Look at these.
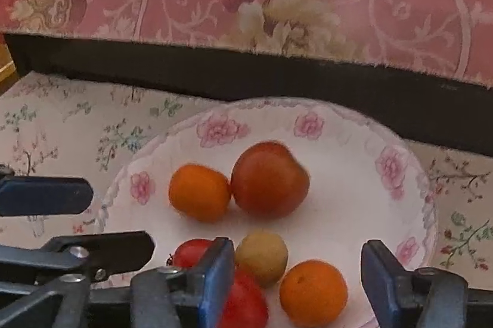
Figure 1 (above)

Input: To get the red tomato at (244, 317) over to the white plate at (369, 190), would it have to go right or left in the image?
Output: Right.
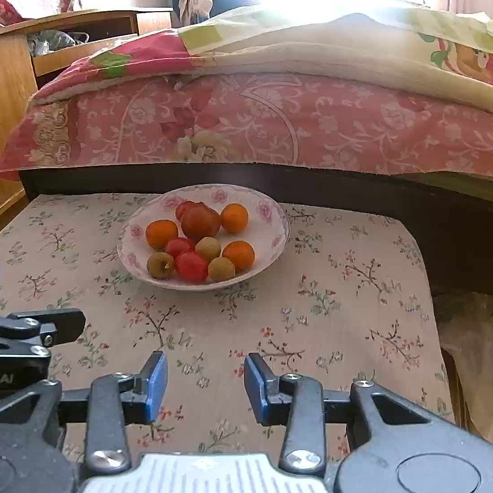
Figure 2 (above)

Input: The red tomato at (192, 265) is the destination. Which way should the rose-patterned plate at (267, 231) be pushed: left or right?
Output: Left.
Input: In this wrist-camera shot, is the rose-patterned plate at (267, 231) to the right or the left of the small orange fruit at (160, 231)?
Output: Right.
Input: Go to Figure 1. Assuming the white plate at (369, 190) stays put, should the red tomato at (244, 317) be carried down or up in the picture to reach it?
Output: Up.
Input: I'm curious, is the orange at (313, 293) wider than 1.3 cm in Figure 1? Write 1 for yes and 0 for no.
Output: 1
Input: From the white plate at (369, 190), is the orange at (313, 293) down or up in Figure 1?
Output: Down.
